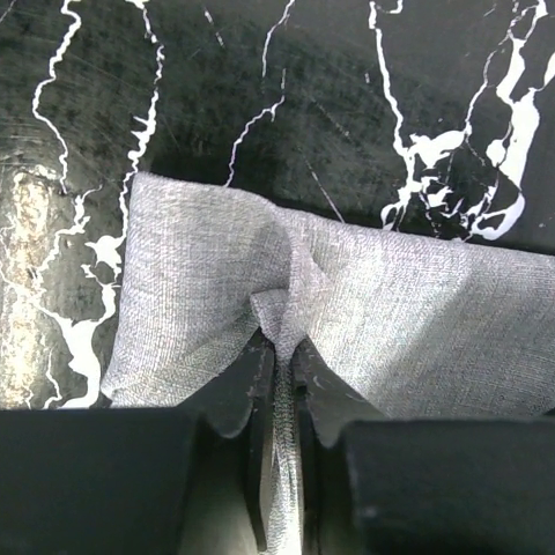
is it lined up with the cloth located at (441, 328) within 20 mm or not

Nope

